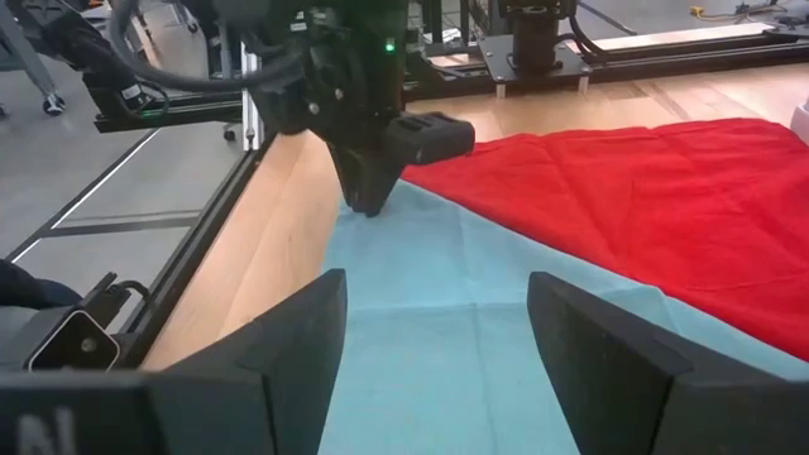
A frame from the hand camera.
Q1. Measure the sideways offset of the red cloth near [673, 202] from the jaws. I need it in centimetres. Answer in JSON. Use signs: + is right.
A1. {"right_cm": 20.7}

